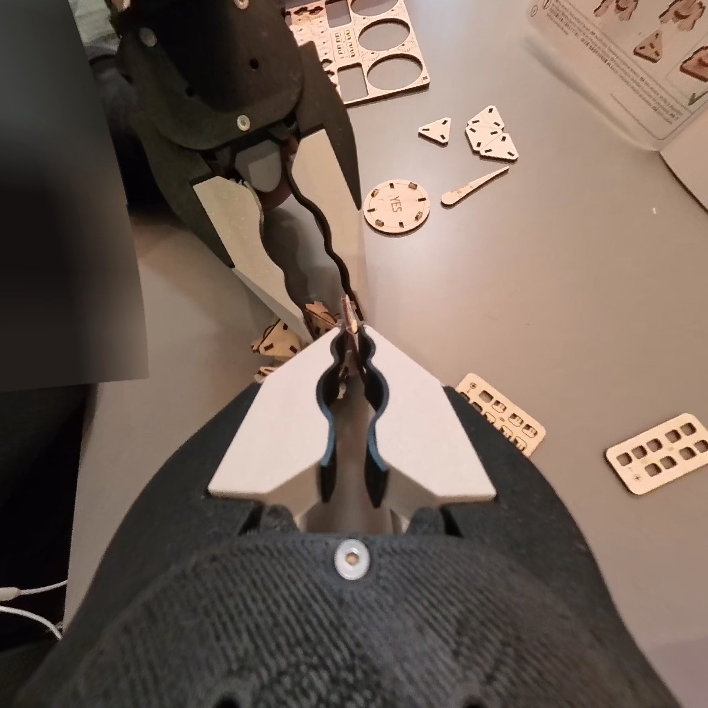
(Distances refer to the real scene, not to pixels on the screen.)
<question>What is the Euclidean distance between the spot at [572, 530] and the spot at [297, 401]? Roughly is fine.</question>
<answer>7cm</answer>
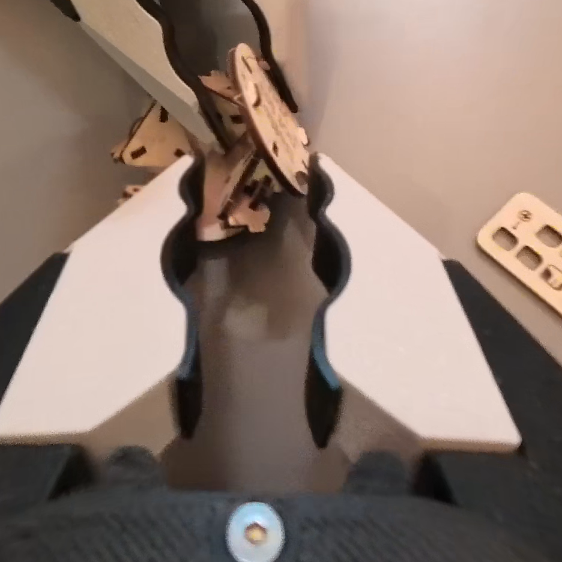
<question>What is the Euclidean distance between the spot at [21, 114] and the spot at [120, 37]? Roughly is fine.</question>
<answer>11cm</answer>
